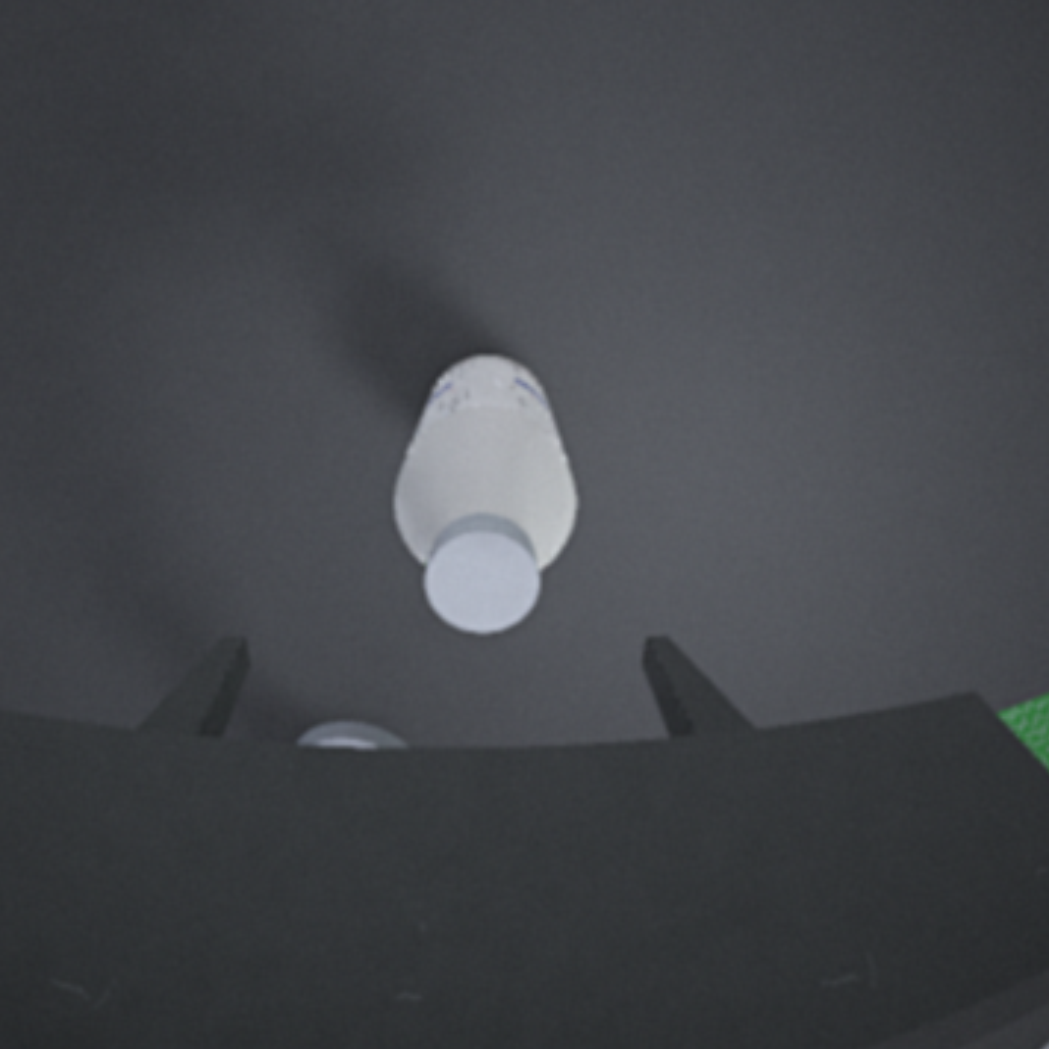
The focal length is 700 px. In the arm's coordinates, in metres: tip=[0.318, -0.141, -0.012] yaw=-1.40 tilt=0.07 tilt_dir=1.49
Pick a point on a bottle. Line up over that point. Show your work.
Bottle: pixel (484, 481)
Going straight down, the gripper lands at: (457, 553)
Offset right in the picture ≈ 0.007 m
Offset up in the picture ≈ 0.010 m
Picture right, in the arm's axes = (cos(yaw), sin(yaw)) = (cos(-1.40), sin(-1.40)) = (0.170, -0.985)
Picture up, in the arm's axes = (-sin(yaw), cos(yaw)) = (0.985, 0.170)
Move = offset right * picture right + offset up * picture up = 0.007 * (0.170, -0.985) + 0.010 * (0.985, 0.170) = (0.011, -0.005) m
New position = tip + move = (0.318, -0.141) + (0.011, -0.005) = (0.329, -0.146) m
Distance to move = sqrt(0.011^2 + (-0.005)^2) = 0.012 m
Lined up before the move (within 0.02 m)? 0.012 < 0.02, so yes
